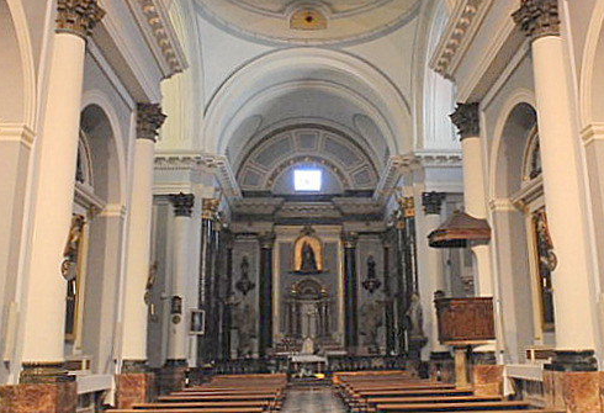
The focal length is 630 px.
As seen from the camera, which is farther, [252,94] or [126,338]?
[252,94]

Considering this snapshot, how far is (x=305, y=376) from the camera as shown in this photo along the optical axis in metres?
21.6

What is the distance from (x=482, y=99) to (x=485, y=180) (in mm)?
1400

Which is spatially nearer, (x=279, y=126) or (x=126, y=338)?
(x=126, y=338)

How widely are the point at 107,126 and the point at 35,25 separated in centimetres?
260

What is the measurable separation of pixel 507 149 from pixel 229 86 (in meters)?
10.4

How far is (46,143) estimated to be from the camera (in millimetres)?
7167

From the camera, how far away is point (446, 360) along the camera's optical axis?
1571 cm

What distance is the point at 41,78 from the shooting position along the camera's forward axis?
23.4 feet

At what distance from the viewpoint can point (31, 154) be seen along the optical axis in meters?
6.94

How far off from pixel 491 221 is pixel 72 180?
256 inches

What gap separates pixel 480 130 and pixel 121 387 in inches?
285

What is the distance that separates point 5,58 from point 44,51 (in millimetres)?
490

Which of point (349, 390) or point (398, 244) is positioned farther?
point (398, 244)

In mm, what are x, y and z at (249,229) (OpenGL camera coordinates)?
(-2107, -943, -25467)

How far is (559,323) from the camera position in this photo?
7099mm

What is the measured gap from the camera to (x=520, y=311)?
9732 millimetres

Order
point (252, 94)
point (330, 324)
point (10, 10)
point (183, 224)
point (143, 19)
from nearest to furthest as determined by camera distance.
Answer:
1. point (10, 10)
2. point (143, 19)
3. point (183, 224)
4. point (252, 94)
5. point (330, 324)

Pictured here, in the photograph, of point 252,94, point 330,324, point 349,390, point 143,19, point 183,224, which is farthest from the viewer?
point 330,324

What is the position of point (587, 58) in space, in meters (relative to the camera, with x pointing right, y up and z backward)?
(3.21, 1.66, -7.06)

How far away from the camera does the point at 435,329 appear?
16.1m

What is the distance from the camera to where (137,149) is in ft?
35.5

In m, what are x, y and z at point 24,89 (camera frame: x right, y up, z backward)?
(-3.01, 1.27, -6.88)
